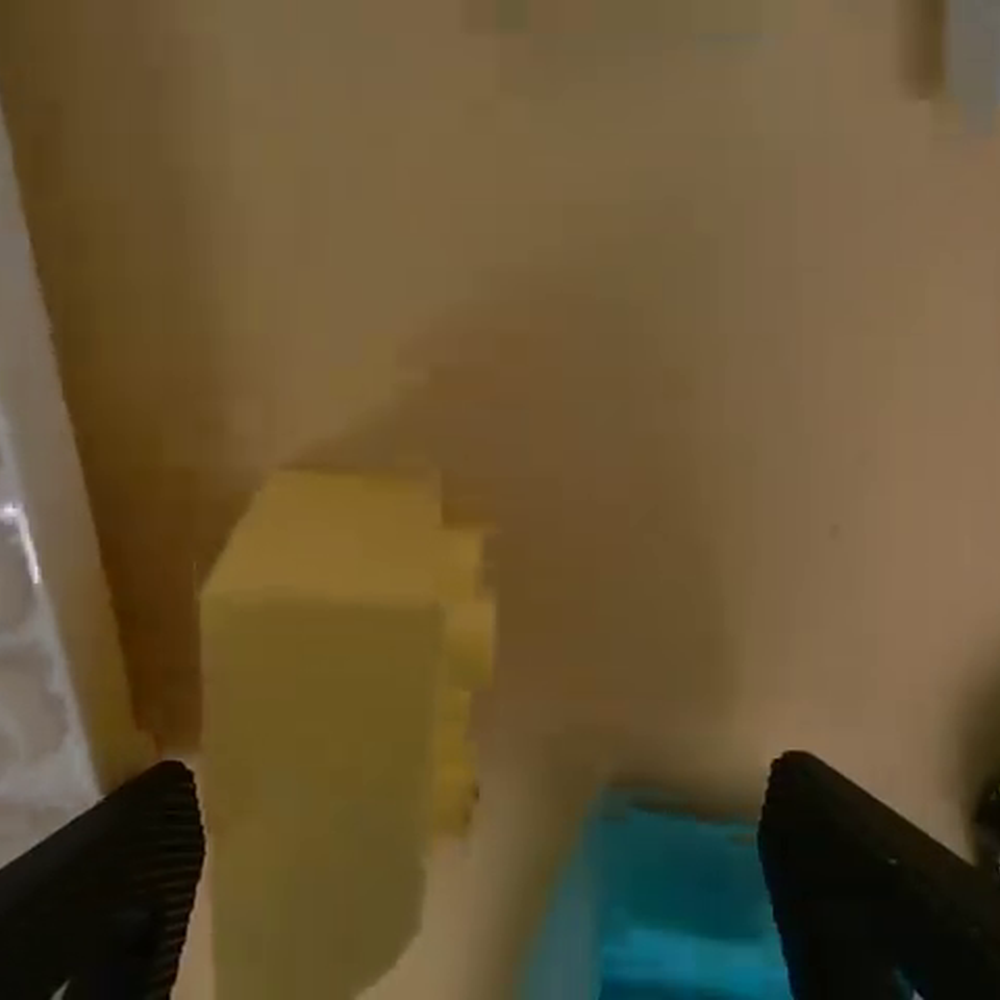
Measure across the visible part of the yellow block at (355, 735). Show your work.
True span ≈ 2.4 cm
Opposite edges: (201, 734), (467, 737)
Span in pixels = √((467 - 201)² + (737 - 734)²) = 266 px
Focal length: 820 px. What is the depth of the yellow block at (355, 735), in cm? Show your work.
Distance = focal length · true span / span in pixels = 820 · 2.4 / 266 = 7.4 cm
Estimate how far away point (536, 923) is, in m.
0.119
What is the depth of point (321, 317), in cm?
8.9
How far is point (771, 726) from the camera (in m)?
0.110
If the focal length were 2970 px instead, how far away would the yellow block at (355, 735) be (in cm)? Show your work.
Distance = focal length · true span / span in pixels = 2970 · 2.4 / 266 = 26.8 cm
